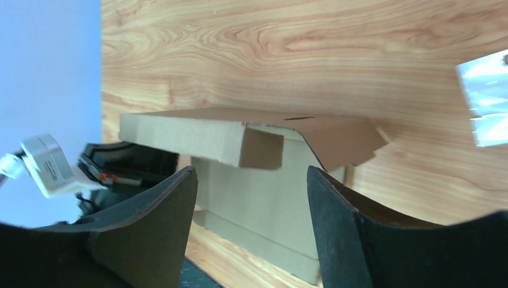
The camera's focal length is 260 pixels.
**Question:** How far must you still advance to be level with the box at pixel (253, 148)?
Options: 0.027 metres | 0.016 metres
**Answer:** 0.027 metres

